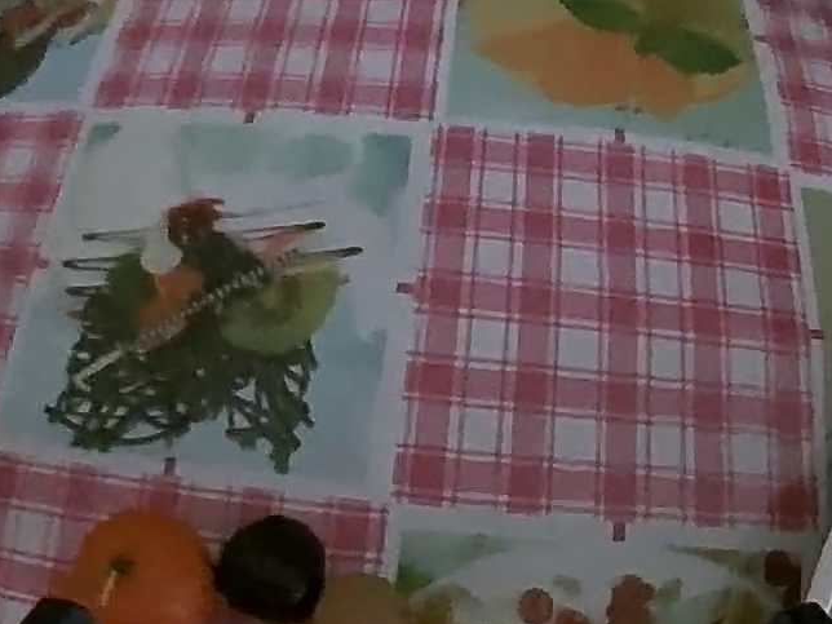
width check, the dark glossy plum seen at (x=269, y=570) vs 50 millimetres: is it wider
no
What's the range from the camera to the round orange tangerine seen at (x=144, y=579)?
approximately 173 millimetres
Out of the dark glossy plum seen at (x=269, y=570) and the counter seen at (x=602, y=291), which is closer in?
the dark glossy plum
